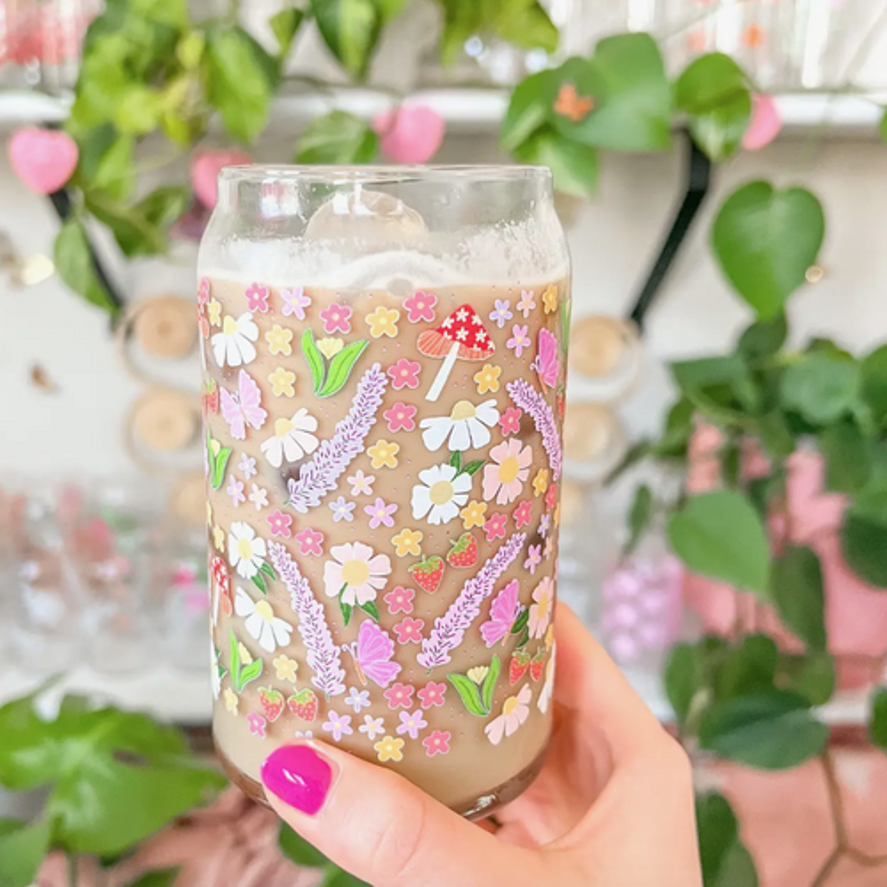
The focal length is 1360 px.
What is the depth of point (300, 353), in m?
0.271
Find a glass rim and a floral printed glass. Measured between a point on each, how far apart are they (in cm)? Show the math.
Glass rim: at (378, 174), depth ~ 27.4 cm
Floral printed glass: at (384, 465), depth ~ 27.2 cm
Difference across the image ~ 5.8 cm
Depth difference = 27.4 - 27.2 = 0.2 cm
Total distance = sqrt(difference across the image**2 + depth difference**2) = sqrt(5.8**2 + 0.2**2) = 5.8 cm
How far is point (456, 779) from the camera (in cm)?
29.4
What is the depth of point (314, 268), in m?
0.271
